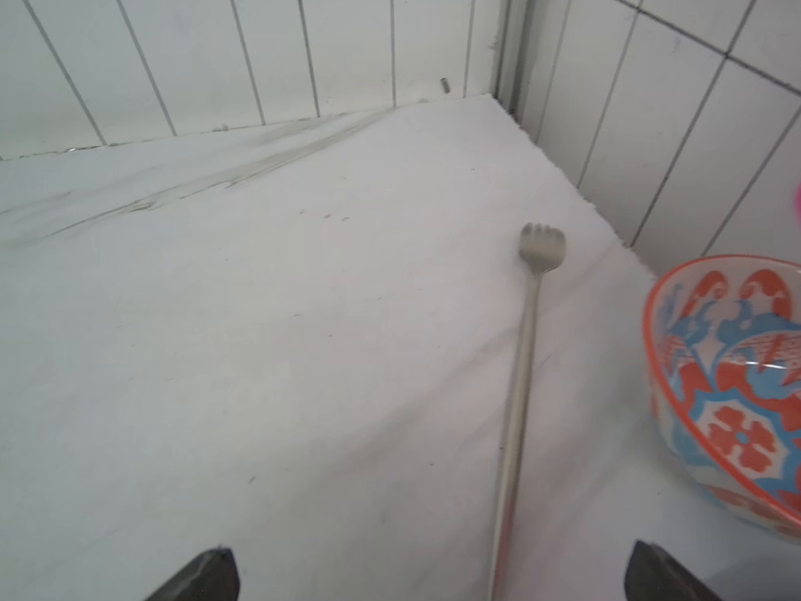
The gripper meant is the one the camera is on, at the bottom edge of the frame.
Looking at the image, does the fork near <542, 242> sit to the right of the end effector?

Yep.

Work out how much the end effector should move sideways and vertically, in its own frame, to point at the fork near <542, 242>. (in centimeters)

right by 6.9 and up by 2.3

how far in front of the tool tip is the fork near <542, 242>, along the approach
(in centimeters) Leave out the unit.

19.9

